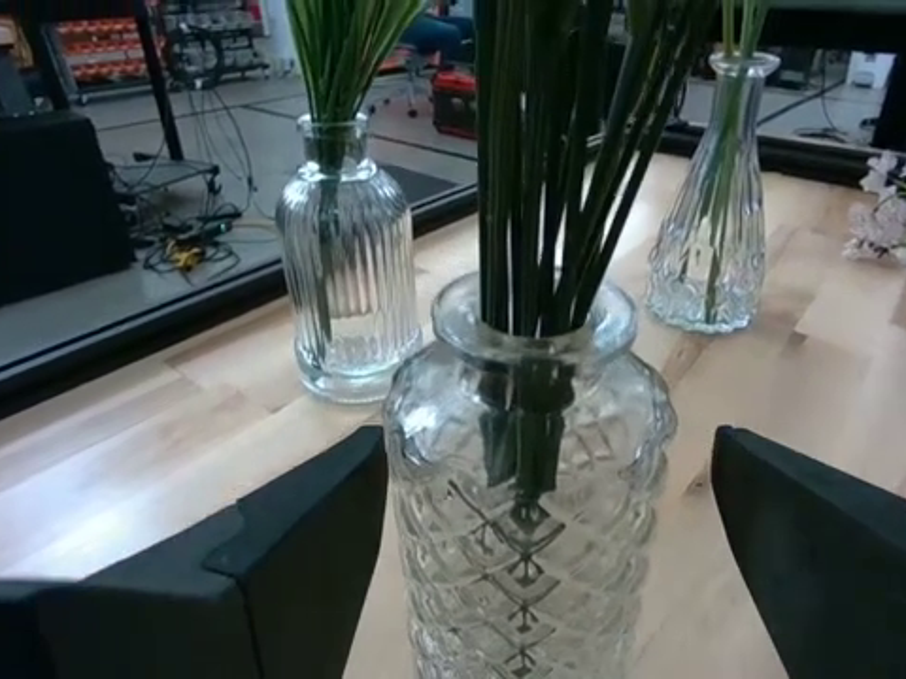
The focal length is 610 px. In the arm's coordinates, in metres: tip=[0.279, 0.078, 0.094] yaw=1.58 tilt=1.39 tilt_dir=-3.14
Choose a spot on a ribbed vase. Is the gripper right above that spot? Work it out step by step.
Ribbed vase: at (342, 283)
Going straight down, the gripper lands at: (554, 451)
Offset right in the picture ≈ -0.079 m
Offset up in the picture ≈ 0.169 m
Picture right, in the arm's axes = (cos(yaw), sin(yaw)) = (cos(1.58), sin(1.58)) = (-0.009, 1.000)
Picture up, in the arm's axes = (-sin(yaw), cos(yaw)) = (-1.000, -0.009)
Move = offset right × picture right + offset up × picture up = -0.079 × (-0.009, 1.000) + 0.169 × (-1.000, -0.009) = (-0.168, -0.081) m
Target = tip + move = (0.279, 0.078) + (-0.168, -0.081) = (0.111, -0.003) m
Distance to move = √((-0.168)² + (-0.081)²) = 0.187 m
Lined up (within 0.02 m)? 0.187 ≥ 0.02, so no
